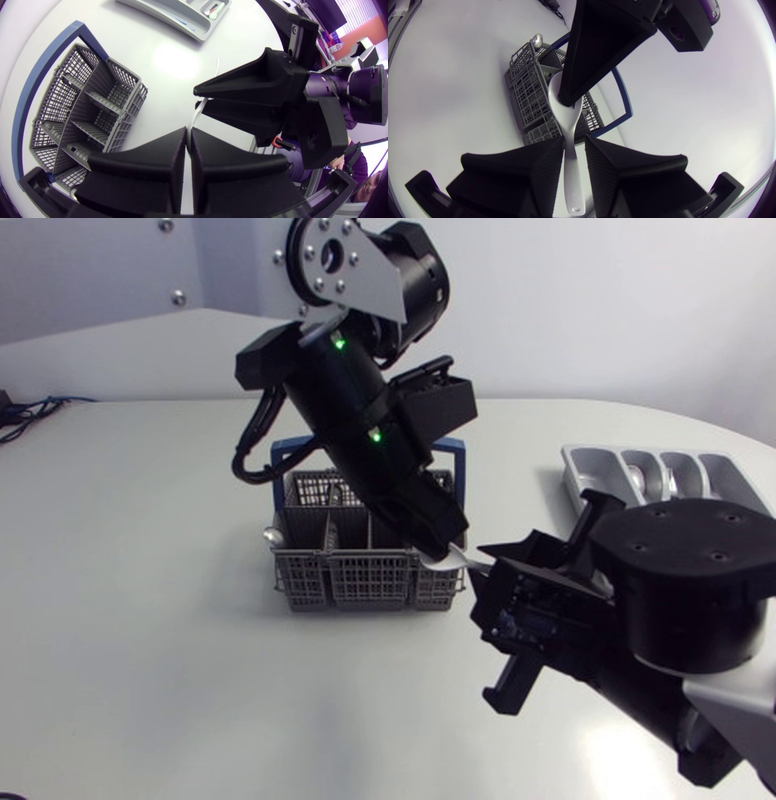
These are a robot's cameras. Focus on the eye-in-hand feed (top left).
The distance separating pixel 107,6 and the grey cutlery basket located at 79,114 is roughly 36.7 centimeters.
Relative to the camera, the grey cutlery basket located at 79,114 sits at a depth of 16.4 centimeters.
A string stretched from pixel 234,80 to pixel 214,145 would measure 6.4 centimeters.
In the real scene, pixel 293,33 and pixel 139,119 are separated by 29.4 centimeters, point to point.
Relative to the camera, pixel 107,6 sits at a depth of 31.1 centimeters.
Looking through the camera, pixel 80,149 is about 16.8 centimeters away.
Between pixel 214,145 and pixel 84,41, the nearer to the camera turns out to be pixel 214,145.
